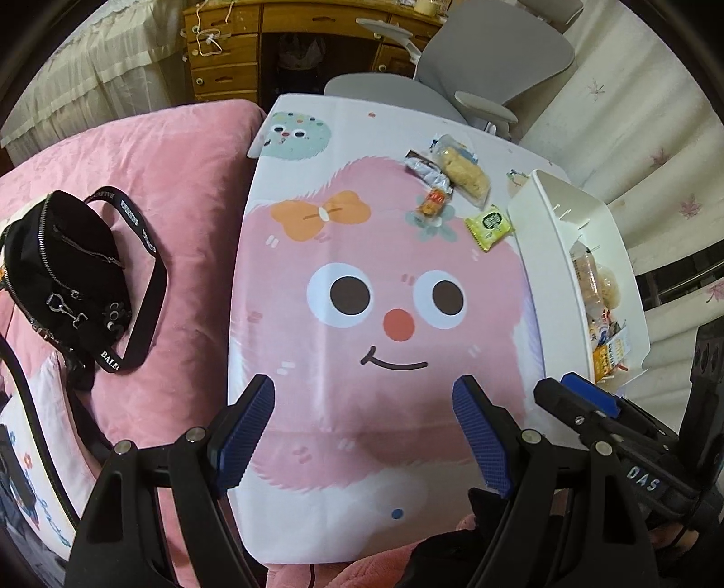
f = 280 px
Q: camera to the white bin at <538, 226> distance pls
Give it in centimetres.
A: It's about 30.9 centimetres away.
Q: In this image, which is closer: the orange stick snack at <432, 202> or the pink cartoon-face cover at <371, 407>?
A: The closer one is the pink cartoon-face cover.
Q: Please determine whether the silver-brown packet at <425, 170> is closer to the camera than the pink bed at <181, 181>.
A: yep
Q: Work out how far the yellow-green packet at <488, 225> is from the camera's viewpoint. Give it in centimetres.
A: The yellow-green packet at <488, 225> sits about 33.6 centimetres away.
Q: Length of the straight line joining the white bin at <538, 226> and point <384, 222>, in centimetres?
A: Estimated: 21.2 centimetres.
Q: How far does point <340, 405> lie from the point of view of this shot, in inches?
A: Depth: 9.9 inches.
